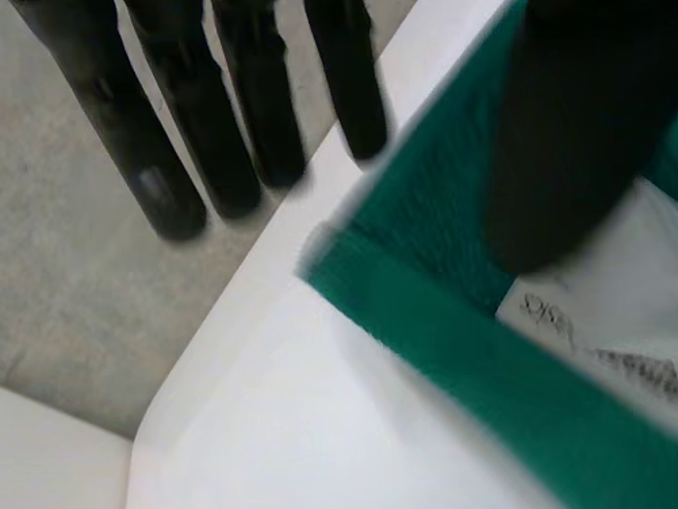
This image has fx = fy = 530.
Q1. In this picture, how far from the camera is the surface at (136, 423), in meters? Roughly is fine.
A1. 0.57

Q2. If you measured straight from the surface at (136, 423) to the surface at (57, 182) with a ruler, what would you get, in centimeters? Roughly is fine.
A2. 27

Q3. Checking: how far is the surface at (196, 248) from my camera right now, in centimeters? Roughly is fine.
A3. 55

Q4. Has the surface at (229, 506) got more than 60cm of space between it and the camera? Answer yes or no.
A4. No

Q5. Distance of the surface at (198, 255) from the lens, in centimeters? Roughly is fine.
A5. 55

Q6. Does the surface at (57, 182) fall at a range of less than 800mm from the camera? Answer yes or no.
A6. Yes

